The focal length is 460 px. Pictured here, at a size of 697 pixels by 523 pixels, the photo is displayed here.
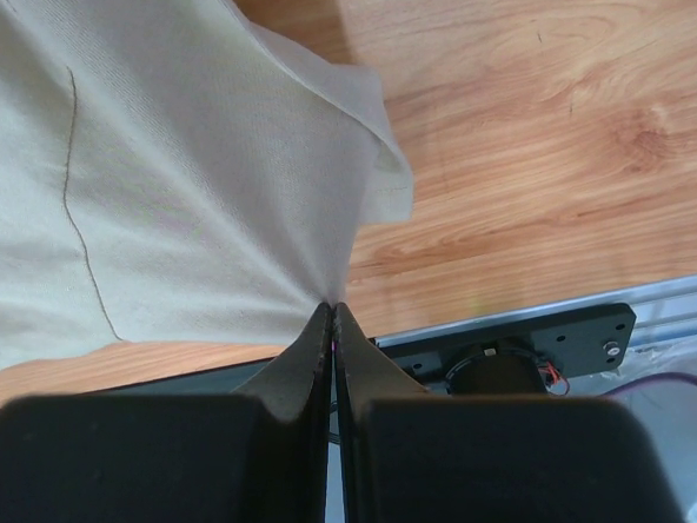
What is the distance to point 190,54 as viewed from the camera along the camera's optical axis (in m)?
0.175

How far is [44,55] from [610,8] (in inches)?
9.11

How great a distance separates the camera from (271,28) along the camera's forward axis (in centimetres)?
17.9

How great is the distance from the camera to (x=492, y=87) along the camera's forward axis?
0.204m

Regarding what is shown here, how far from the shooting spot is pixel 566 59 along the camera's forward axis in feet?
0.648

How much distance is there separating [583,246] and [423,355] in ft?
0.420

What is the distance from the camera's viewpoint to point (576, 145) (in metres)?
0.227

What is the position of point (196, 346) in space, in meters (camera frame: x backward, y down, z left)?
(-0.310, 0.058, 0.104)

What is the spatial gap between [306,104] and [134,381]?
253mm

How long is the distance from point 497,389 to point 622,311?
0.353 ft

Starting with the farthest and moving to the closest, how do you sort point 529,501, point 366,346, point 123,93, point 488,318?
point 488,318
point 123,93
point 366,346
point 529,501

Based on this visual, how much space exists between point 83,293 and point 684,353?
42.8 cm

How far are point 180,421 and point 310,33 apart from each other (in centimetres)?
18.2

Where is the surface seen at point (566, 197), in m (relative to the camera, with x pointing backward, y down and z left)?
(-0.249, -0.035, -0.119)

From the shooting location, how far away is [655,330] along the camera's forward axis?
0.338 m

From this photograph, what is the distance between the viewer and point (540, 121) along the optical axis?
0.217 metres

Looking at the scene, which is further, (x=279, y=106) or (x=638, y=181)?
(x=638, y=181)

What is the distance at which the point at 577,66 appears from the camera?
0.200 m

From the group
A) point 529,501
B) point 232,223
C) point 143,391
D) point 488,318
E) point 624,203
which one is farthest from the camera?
point 143,391

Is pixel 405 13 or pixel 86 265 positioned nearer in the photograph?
pixel 405 13

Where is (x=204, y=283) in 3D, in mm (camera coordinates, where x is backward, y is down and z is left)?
(-248, 12, 79)

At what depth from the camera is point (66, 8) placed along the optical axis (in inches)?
6.26
